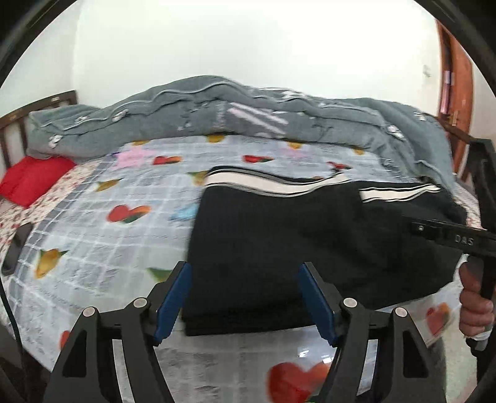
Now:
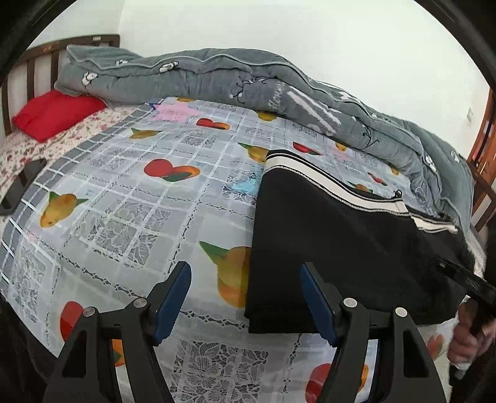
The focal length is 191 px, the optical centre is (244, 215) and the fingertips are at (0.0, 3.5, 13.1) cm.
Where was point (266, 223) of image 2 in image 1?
[201, 239]
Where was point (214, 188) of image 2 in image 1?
[162, 221]
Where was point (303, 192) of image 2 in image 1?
[234, 201]
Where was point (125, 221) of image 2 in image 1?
[94, 262]
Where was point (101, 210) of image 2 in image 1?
[77, 258]
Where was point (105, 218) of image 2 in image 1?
[80, 263]
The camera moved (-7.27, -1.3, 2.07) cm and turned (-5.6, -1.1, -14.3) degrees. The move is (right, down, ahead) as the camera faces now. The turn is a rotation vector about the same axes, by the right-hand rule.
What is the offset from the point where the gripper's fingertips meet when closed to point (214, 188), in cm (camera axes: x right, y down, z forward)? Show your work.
In image 1: (162, 221)
Lens distortion: too large to triangulate
Depth ≈ 24.0 cm
Right of the camera = (x - centre x) * depth / focal length = (214 - 244) * 24.0 / 191 = -3.8 cm
Down from the camera = (y - centre y) * depth / focal length = (188 - 215) * 24.0 / 191 = -3.4 cm
From the fingertips = (right, down, depth) - fingertips = (-3.8, -3.4, 24.0) - (0.0, 3.5, 13.1) = (-3.8, -6.9, 10.9) cm
Between the fingers? no
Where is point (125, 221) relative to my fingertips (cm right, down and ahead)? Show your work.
In image 1: (94, 262)
Lens distortion: too large to triangulate
Depth ≈ 17.3 cm
Right of the camera ≈ -12.6 cm
Down from the camera ≈ 0.6 cm
From the fingertips = (right, down, depth) - fingertips = (-12.6, 0.6, 17.3) - (0.0, 3.5, 13.1) = (-12.6, -2.9, 4.2) cm
Between the fingers? no
